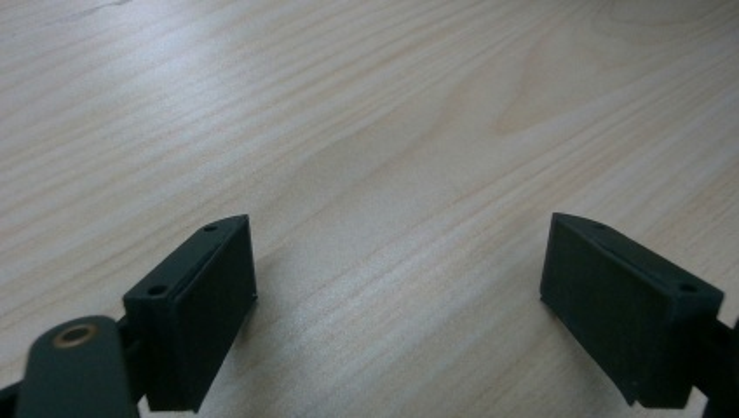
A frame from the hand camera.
1. How far would I have to move to get from the spot at 354,225 to the spot at 579,377 in a straight line? Use centimetres.
7.3 cm
2. Taking depth into account, what's the distance between the spot at 333,307 and the spot at 581,150? Use centimetres.
9.9 cm
3. what is distance of the spot at 581,150 to the camera
Use centimetres.
13.0 cm
4. how far is it the spot at 382,54 to the spot at 466,256
Use centimetres.
9.0 cm
